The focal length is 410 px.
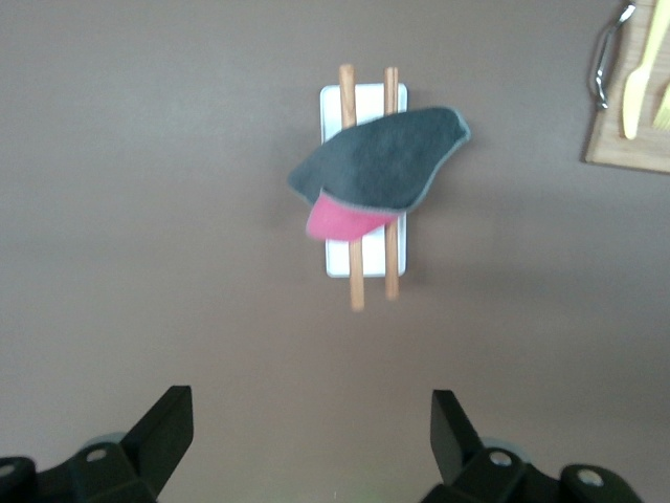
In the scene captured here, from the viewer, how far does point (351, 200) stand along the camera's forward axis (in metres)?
0.402

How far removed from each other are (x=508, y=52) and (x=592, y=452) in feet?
1.916

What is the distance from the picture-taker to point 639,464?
2.005ft

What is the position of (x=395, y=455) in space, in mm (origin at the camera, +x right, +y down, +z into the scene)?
(88, 307, 623)

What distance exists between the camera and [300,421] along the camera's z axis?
61.4cm

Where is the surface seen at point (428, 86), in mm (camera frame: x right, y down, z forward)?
(111, -208, 496)

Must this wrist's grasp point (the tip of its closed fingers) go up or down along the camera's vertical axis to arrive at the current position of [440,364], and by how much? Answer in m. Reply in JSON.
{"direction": "down", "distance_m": 0.093}

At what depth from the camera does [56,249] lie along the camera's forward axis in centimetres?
56.1

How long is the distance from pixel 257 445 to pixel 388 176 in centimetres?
46.9

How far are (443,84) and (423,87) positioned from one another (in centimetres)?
2.4

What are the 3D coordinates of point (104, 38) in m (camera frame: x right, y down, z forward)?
(-0.287, -0.267, 0.493)

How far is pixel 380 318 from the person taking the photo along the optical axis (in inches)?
22.44

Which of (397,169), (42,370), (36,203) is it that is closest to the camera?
(397,169)

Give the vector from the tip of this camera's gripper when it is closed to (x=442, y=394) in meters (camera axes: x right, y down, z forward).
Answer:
(0.049, -0.011, -0.015)

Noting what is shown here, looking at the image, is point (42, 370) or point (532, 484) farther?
point (42, 370)

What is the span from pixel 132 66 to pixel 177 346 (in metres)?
0.379

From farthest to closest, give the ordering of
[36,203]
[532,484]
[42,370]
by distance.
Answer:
1. [42,370]
2. [36,203]
3. [532,484]

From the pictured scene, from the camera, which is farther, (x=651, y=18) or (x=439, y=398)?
(x=651, y=18)

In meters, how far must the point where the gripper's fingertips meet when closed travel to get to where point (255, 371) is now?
0.458

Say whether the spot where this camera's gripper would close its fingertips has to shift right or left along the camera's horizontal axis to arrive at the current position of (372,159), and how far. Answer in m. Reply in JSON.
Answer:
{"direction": "right", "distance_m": 0.043}

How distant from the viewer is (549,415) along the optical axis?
0.597 m

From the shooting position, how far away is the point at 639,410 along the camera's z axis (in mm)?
590

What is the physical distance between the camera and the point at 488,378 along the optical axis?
23.09 inches

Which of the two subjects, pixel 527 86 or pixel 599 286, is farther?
pixel 599 286

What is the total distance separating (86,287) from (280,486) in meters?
0.425

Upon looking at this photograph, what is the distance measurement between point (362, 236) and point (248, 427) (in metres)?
0.382

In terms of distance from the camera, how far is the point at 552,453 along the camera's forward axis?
0.612 m
